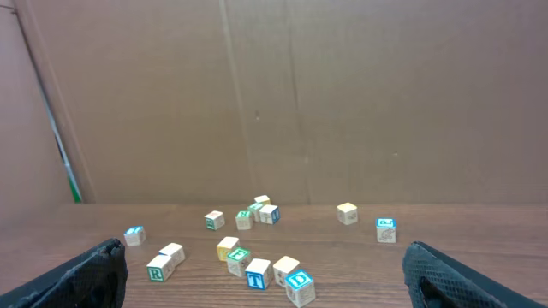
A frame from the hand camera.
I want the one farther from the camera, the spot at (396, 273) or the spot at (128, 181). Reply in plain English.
The spot at (128, 181).
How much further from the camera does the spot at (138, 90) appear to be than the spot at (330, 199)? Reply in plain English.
Just about 118 millimetres.
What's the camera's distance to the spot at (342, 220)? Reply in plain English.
Somewhere near 559 millimetres.
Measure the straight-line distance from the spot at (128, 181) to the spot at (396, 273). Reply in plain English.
approx 833 millimetres
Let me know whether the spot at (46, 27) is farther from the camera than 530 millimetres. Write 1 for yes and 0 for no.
1
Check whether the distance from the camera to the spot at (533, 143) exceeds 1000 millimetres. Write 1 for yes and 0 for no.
0
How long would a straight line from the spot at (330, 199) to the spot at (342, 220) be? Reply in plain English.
Close to 99 millimetres.
